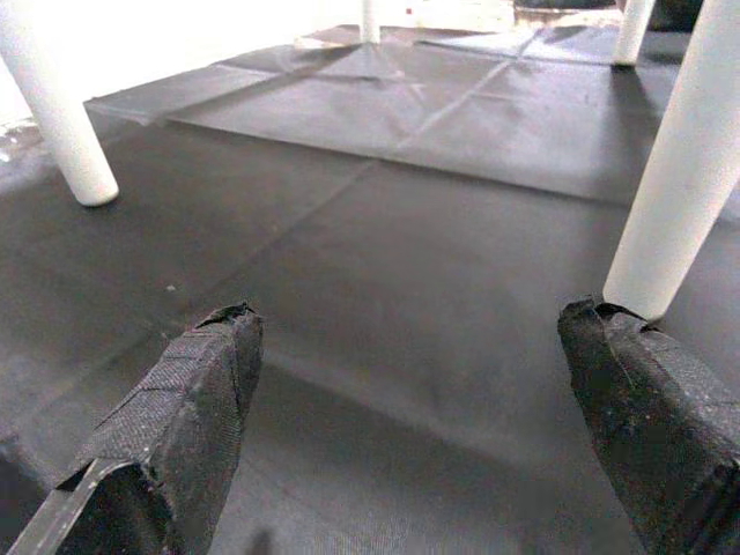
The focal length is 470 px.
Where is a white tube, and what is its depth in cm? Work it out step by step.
Position in the image: (65, 126)
Endpoints: (33, 112), (72, 92)
Apparent span = √((72 - 33)² + (112 - 92)²) = 44 px
Real span ≈ 2.7 cm
Distance from the camera = focal length × real span / apparent span = 470 × 2.7 / 44 = 28.8 cm
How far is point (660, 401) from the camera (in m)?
0.069
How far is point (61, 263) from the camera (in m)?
0.286
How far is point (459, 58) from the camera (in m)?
0.687
